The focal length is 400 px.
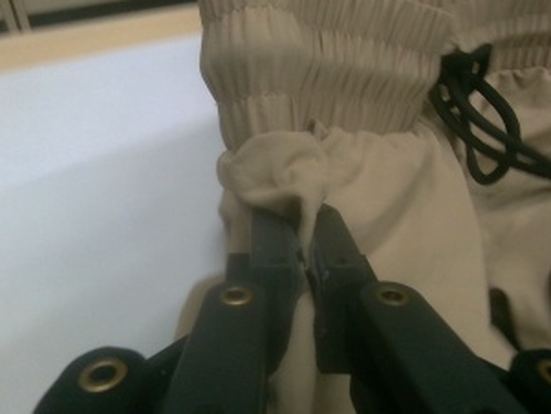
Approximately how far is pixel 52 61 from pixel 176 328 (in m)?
0.253

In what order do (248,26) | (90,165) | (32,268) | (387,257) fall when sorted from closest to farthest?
(248,26) < (387,257) < (32,268) < (90,165)

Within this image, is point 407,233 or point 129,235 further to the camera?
point 129,235

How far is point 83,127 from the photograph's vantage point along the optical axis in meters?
0.247

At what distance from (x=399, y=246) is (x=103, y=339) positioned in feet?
0.412

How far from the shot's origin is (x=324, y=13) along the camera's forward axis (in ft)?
0.475

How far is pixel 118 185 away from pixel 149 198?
0.020m

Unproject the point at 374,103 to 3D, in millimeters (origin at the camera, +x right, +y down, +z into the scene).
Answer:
(43, -45, 176)

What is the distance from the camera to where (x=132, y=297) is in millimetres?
174

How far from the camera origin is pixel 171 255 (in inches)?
7.61

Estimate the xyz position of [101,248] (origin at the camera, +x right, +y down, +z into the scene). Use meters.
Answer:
(-0.086, 0.020, 0.189)

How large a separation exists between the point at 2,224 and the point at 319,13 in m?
0.176

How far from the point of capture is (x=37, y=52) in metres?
0.318

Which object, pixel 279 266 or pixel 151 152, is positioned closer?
pixel 279 266

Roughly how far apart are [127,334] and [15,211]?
93mm

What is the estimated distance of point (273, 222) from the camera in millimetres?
97

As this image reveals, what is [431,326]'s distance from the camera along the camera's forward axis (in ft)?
0.212

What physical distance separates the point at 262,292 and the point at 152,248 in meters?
0.136

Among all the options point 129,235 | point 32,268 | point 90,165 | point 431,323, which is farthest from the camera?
point 90,165

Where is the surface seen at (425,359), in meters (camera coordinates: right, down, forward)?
(0.021, 0.022, 0.058)

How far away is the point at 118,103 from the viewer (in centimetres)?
27.0

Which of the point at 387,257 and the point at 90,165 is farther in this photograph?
the point at 90,165

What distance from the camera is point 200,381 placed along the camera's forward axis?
0.053m
